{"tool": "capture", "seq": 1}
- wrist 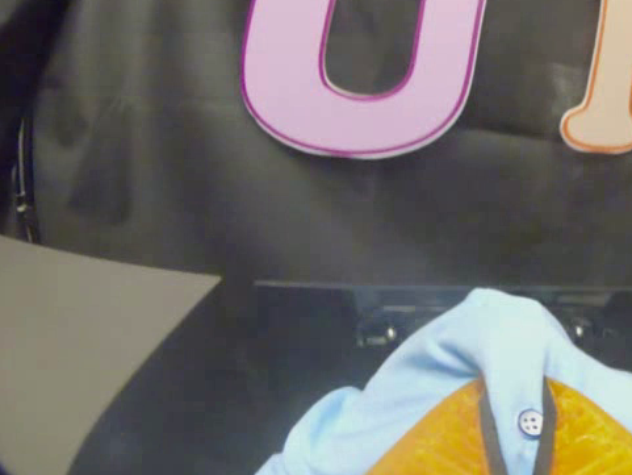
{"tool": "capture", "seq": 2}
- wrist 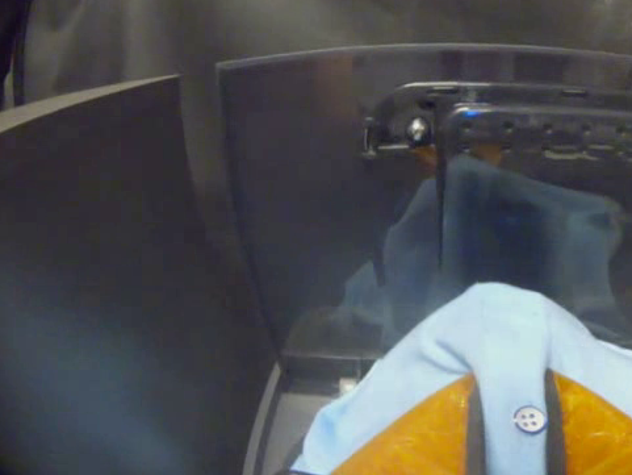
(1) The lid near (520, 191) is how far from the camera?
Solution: Roughly 189 millimeters.
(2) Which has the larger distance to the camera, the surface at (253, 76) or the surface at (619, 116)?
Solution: The surface at (253, 76).
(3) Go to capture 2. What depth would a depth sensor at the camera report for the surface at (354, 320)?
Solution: Roughly 263 millimeters.
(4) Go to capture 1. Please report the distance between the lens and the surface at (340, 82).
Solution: Roughly 452 millimeters.
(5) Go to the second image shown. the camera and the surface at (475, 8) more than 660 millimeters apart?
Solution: No.
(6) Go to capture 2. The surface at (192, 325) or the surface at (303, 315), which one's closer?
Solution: The surface at (192, 325).
